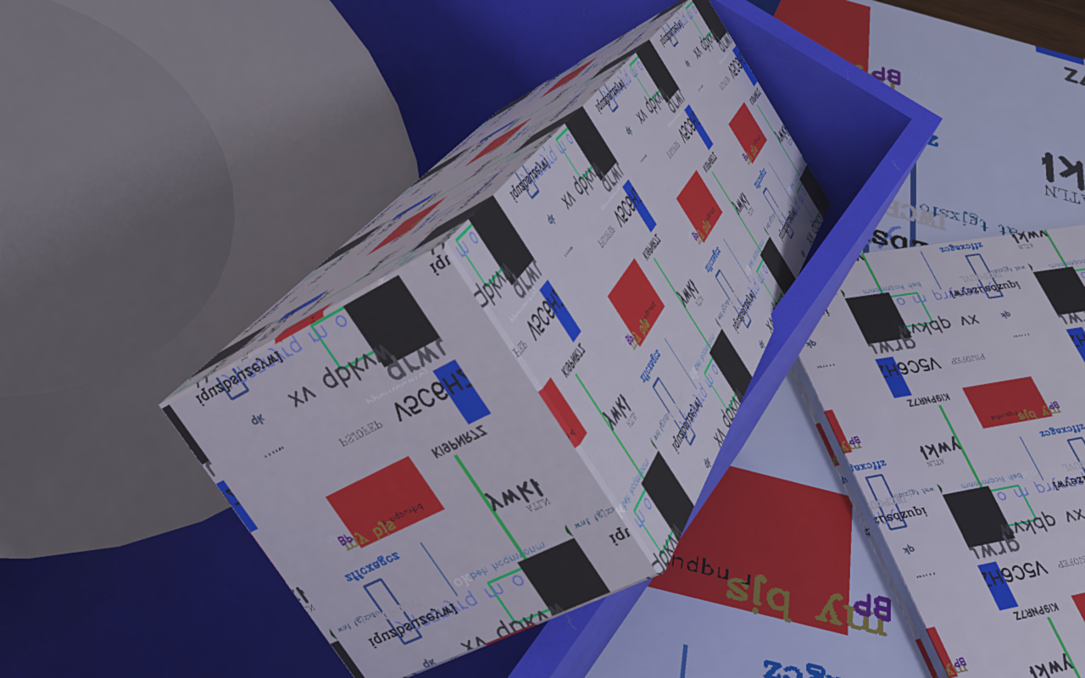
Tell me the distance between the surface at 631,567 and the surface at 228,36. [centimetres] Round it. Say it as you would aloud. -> twenty-three centimetres
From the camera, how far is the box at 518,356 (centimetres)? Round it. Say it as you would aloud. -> twenty-eight centimetres
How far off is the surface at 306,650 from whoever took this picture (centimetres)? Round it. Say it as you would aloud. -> forty-nine centimetres
